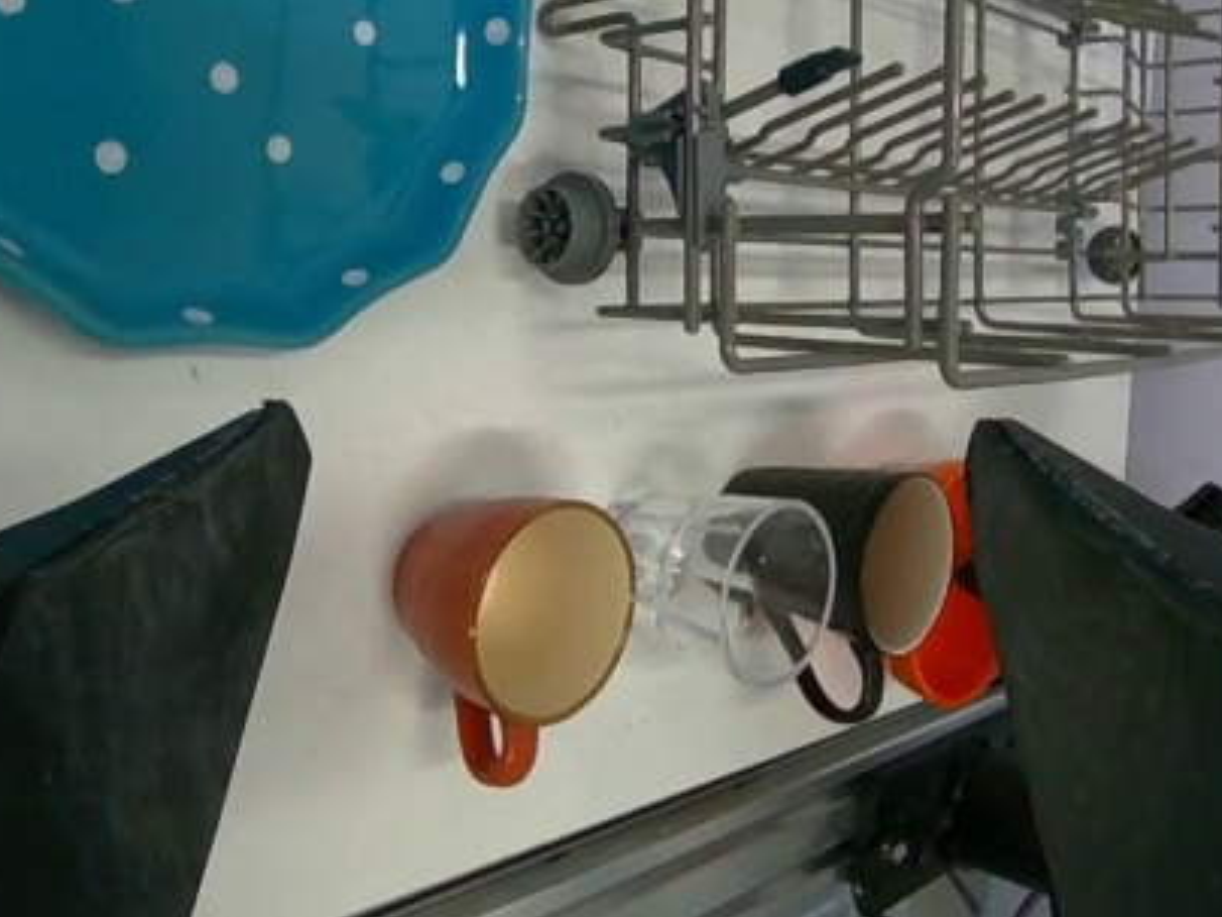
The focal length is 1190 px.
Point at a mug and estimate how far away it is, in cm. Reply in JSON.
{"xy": [509, 588], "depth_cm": 32.9}
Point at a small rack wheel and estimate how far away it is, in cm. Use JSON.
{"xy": [570, 213], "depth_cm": 37.1}
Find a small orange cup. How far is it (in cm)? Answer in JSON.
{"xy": [954, 667], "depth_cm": 53.3}
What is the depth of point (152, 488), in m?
0.11
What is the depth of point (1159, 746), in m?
0.09
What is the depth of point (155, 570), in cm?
10.8
